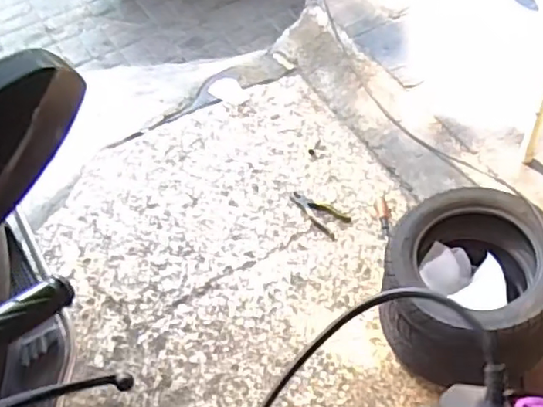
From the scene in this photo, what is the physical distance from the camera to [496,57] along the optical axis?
5.796 ft

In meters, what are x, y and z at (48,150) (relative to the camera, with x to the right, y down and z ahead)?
(-0.157, -0.038, 0.445)

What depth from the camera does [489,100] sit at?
1675mm

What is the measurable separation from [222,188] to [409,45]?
2.348 ft

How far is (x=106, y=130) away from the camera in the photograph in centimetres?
193.3

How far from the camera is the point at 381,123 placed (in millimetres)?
1791

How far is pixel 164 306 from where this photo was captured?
1568 mm

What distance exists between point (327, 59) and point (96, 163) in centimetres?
78.5

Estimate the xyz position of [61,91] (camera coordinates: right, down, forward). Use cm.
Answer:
(-14.5, -7.8, 43.8)

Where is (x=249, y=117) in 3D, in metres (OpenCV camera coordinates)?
(-0.067, -0.268, 1.919)

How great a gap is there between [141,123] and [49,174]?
0.315 m

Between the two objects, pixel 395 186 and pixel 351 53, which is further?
pixel 351 53

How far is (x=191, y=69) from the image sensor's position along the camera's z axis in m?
2.240

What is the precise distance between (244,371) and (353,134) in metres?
0.776

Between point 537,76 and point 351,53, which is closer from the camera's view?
point 537,76

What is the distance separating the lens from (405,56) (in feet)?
6.046

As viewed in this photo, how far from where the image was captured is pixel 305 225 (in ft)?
5.414

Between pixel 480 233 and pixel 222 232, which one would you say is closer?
pixel 480 233

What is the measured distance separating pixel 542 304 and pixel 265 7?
179.4 cm

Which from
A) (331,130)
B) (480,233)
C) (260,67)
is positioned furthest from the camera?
(260,67)

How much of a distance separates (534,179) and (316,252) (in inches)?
23.46

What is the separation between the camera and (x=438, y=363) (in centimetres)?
126.7

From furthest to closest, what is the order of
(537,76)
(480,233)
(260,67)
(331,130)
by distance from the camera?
(260,67), (331,130), (537,76), (480,233)
